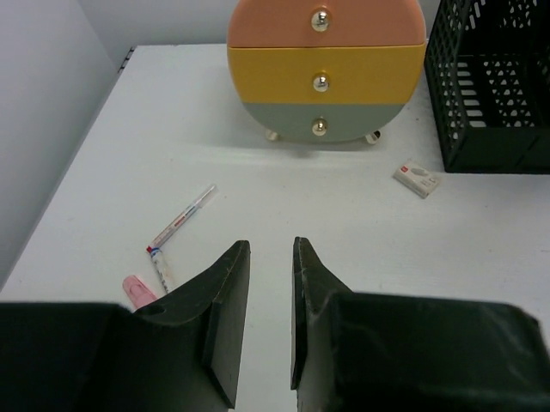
Question: What's the distance to the bench @ (361, 240) from the camera position? I need it in centimetres.
Answer: Around 43.2 cm.

Question: What's the distance from my viewpoint to the surface at (58, 209)? I need it in centimetres.
Answer: It's roughly 50.9 cm from the lens.

Question: Which object lies further away from the lens, the surface at (174, 63) or the surface at (276, 100)?
Answer: The surface at (174, 63), I'd say.

Question: Give the depth of the surface at (71, 230) relative to the camera. I need it in centimetres.
Answer: Somewhere near 48.5 cm.

Question: Given the surface at (175, 305) and the surface at (291, 234), return the one farther from the camera.
Answer: It's the surface at (291, 234).

